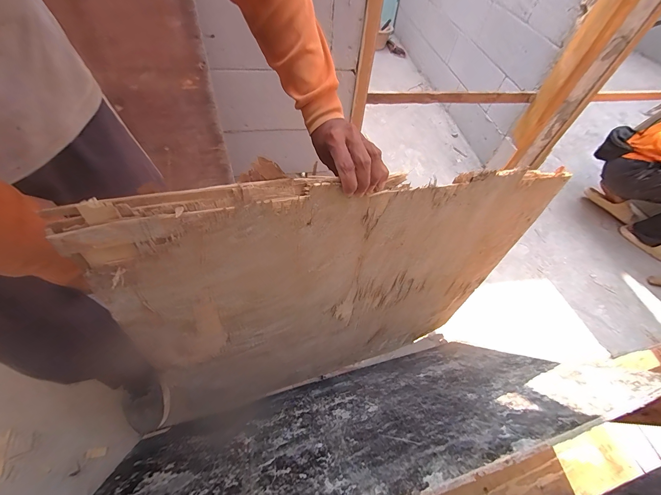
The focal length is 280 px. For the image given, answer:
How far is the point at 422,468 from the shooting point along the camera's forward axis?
412 mm

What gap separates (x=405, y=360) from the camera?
92.0 cm

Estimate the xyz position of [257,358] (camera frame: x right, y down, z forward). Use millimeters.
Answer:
(-170, 259, 662)

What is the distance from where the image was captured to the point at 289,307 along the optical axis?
1.812ft

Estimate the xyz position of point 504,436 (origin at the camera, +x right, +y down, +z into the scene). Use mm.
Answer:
(277, 300, 452)

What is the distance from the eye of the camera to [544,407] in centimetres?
51.1

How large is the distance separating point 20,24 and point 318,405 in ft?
2.673

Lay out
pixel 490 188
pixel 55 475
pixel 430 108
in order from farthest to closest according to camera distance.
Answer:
pixel 430 108, pixel 55 475, pixel 490 188

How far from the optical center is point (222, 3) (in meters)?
0.737

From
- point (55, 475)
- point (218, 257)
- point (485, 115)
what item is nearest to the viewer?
point (218, 257)

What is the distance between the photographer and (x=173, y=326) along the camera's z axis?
456 mm

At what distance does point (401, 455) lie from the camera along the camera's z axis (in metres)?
0.448

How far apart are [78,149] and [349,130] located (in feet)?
1.359

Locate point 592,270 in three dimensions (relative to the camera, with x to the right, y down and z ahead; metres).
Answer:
(1.158, 0.103, 1.256)

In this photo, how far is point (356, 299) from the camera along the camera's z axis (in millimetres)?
620

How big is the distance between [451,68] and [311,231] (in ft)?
6.786

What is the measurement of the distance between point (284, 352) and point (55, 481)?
709 millimetres

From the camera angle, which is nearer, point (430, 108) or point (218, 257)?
point (218, 257)

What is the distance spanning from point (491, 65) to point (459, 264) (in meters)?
1.443

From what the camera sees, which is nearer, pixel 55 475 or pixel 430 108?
pixel 55 475

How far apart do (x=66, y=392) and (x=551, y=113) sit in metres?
2.006

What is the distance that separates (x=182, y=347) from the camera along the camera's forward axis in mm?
508
